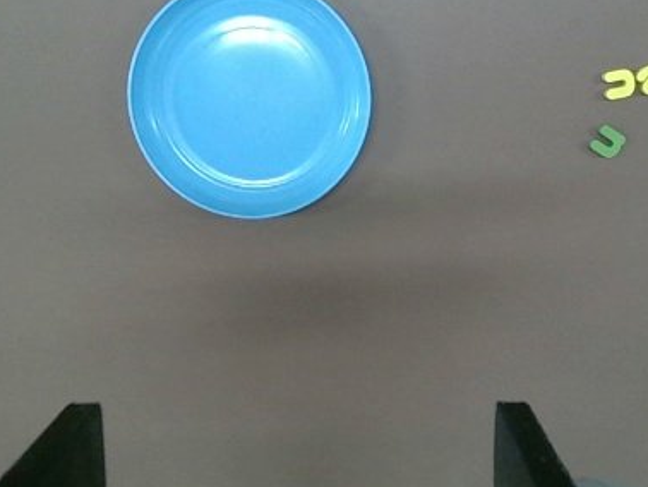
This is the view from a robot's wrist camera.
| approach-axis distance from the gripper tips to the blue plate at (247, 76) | 15.7 in |
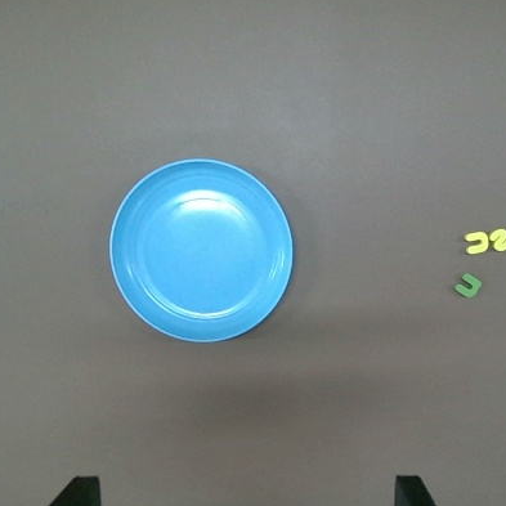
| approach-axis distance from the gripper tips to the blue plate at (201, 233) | 15.7 in |
